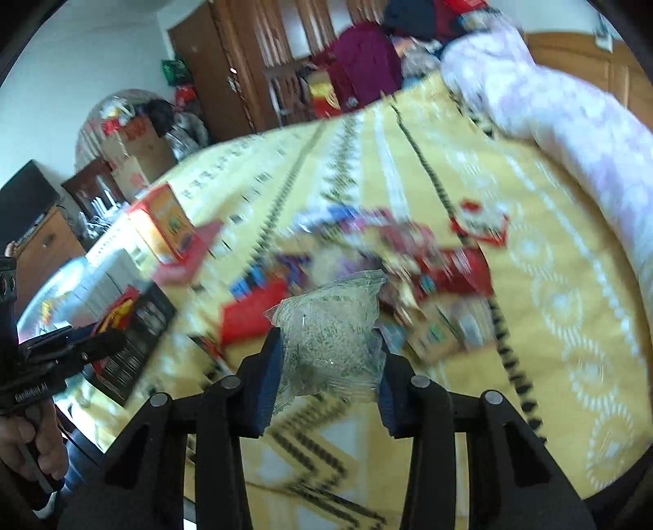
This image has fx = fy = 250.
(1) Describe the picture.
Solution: A black gripper holds a clear plastic packet over a bed with a yellow patterned cover, where colorful packets and boxes are scattered in a cluttered room.
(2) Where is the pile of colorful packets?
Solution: The pile of colorful packets is on the yellow patterned bedspread.
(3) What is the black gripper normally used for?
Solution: Grasping and holding objects
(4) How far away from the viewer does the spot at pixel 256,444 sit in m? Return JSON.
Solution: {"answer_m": 0.171}
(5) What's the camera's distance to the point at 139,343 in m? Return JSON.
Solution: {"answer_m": 0.268}
